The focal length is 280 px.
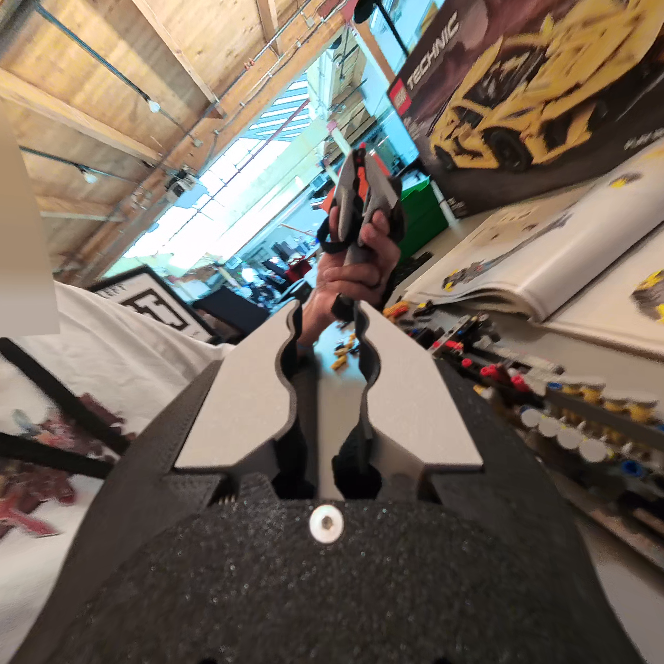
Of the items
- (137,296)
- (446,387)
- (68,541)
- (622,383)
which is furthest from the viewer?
(137,296)

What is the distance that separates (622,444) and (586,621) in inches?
4.17

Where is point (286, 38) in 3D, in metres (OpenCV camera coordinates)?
(-0.687, -4.435, 4.210)

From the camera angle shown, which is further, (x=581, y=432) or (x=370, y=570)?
(x=581, y=432)

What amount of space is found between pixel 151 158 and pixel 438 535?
5.420 metres

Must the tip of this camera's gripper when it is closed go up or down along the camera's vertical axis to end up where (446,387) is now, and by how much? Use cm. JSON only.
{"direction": "down", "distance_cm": 3.2}

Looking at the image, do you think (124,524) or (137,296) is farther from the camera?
(137,296)

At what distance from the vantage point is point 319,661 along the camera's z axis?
3.6 centimetres

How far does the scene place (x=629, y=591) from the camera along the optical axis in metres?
0.099

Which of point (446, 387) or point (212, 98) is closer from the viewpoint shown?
point (446, 387)

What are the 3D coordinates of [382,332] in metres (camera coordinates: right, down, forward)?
(0.020, 0.000, 0.108)

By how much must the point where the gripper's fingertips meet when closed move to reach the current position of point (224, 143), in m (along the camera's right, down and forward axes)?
(-1.816, -3.161, 4.547)

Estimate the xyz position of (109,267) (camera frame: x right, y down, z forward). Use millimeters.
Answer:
(-3985, -1163, 4997)

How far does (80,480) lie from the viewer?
0.235 meters

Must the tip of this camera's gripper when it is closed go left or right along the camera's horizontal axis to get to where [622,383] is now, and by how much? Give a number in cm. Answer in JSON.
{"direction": "right", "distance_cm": 15.6}

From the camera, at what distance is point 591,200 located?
0.233 m

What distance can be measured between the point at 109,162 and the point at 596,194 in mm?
5477

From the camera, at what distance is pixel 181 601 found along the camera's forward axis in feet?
0.135

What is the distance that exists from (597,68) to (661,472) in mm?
375

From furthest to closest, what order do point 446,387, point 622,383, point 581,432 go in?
point 622,383 → point 581,432 → point 446,387

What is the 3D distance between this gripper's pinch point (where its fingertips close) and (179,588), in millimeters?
125

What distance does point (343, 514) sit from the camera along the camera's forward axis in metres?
0.051

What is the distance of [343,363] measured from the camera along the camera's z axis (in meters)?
0.407

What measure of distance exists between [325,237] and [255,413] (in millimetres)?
266

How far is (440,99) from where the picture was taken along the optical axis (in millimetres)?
413

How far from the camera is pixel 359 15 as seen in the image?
2.255 metres

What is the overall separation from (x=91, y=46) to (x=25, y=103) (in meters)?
0.895
